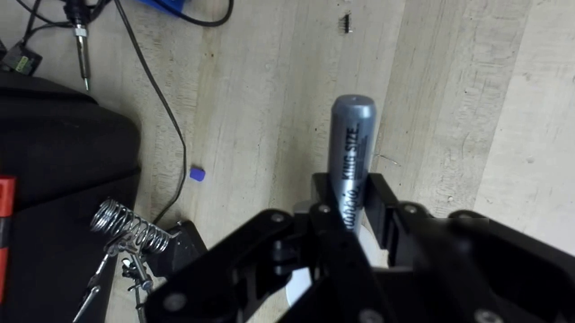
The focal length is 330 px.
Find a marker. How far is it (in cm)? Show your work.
Position in the image: (352, 139)
Edge pixels: (328, 161), (370, 164)
Size in the image = √((370 - 328)² + (164 - 161)²) = 42 px
True size ≈ 2.0 cm
Depth = focal length · true size / size in the image = 330 · 2.0 / 42 = 15.7 cm
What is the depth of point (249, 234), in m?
0.108
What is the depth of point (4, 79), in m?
0.293
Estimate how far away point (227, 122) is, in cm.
33.5
